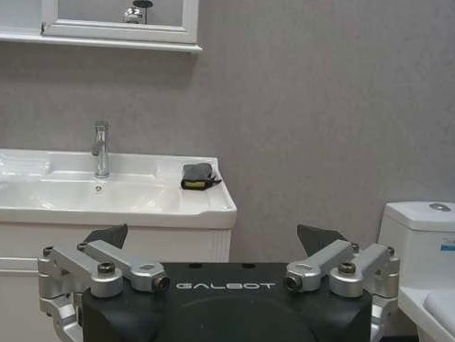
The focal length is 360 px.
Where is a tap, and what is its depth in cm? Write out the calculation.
Position in the image: (103, 127)
Edge pixels: (100, 120), (101, 177)
Span in pixels = sqrt((101 - 100)^2 + (177 - 120)^2) = 57 px
Physical span: about 19.8 cm
Depth = focal length * physical span / span in pixels = 360 * 19.8 / 57 = 125.1 cm
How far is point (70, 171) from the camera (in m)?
1.253
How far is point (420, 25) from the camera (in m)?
1.253
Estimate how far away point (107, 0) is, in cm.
111.9
